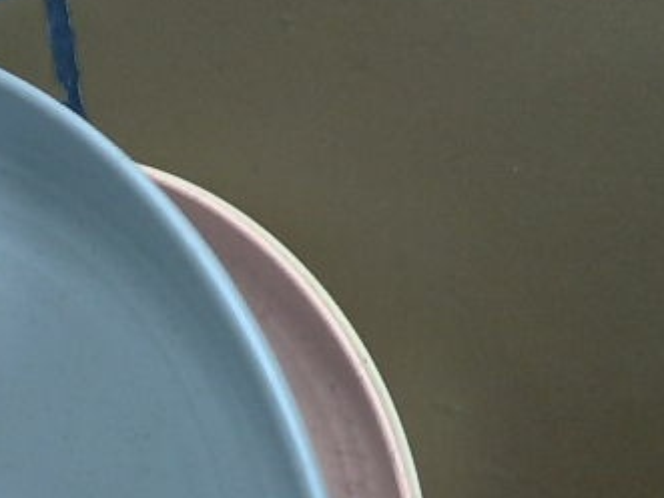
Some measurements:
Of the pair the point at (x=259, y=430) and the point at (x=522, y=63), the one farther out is the point at (x=522, y=63).
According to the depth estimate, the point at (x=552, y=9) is 27 centimetres from the camera.
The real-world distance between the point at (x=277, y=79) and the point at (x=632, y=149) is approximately 11 centimetres.
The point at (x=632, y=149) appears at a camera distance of 26 centimetres.
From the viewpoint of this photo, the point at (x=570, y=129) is 27 centimetres away.
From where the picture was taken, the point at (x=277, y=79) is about 29 centimetres away.
